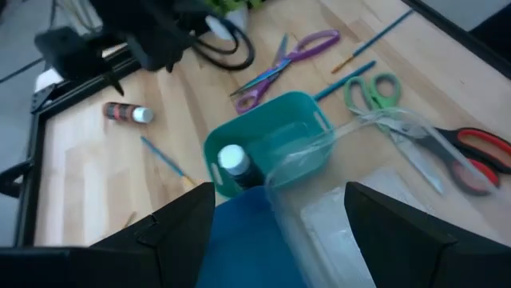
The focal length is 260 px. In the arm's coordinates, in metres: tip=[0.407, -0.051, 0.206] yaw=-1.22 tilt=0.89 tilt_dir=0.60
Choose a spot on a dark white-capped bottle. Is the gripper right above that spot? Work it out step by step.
Dark white-capped bottle: at (232, 162)
Spot straight below the gripper: (323, 252)
Offset right in the image ≈ -0.072 m
Offset up in the image ≈ 0.076 m
Image right, in the arm's axes = (cos(yaw), sin(yaw)) = (cos(-1.22), sin(-1.22)) = (0.344, -0.939)
Image up, in the arm's axes = (-sin(yaw), cos(yaw)) = (0.939, 0.344)
Move = offset right · image right + offset up · image up = -0.072 · (0.344, -0.939) + 0.076 · (0.939, 0.344) = (0.047, 0.094) m
Target = tip + move = (0.407, -0.051) + (0.047, 0.094) = (0.454, 0.043) m
Distance to move = √(0.047² + 0.094²) = 0.105 m
Lined up (within 0.02 m)? 0.105 ≥ 0.02, so no
